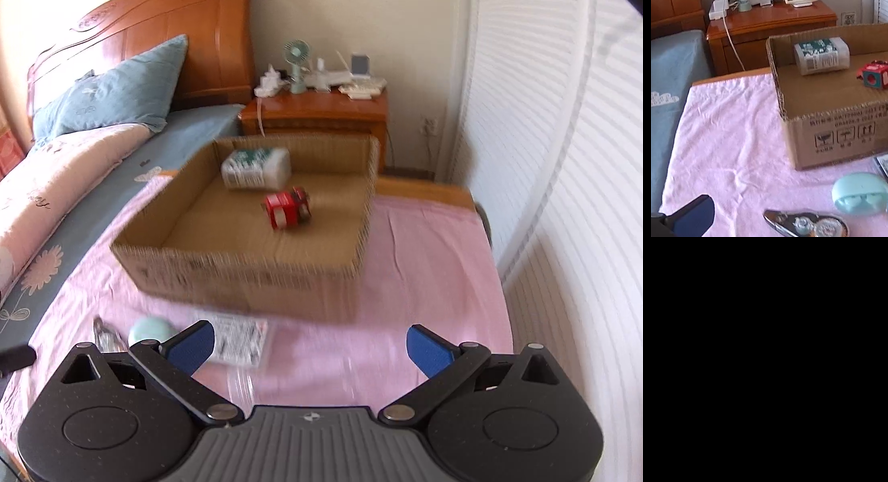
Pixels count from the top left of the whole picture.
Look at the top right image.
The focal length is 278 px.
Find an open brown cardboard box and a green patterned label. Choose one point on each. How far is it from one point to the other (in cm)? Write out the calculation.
Open brown cardboard box: pixel (876, 120), depth ≈ 29.2 cm
Green patterned label: pixel (822, 54), depth ≈ 42.9 cm
Gap across the image ≈ 12.0 cm
Depth gap = 42.9 - 29.2 = 13.7 cm
Distance = √(gap across the image² + depth gap²) = √(12.0² + 13.7²) = 18.2 cm
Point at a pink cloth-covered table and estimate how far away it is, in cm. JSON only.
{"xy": [730, 150], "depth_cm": 35.5}
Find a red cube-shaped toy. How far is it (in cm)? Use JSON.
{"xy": [877, 75], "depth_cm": 38.2}
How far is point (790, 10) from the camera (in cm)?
100.3
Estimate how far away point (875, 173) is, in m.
0.306
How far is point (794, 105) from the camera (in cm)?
39.5
